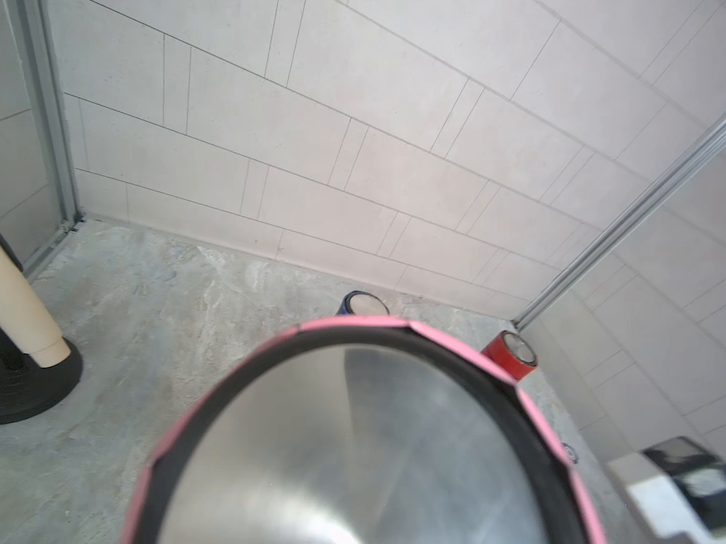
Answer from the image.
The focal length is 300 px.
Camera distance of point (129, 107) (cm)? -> 51.1
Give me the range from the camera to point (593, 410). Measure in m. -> 0.760
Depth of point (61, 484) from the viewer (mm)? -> 300
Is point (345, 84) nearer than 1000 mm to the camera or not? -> Yep
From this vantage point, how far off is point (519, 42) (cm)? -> 53.5
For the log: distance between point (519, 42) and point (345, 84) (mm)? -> 297
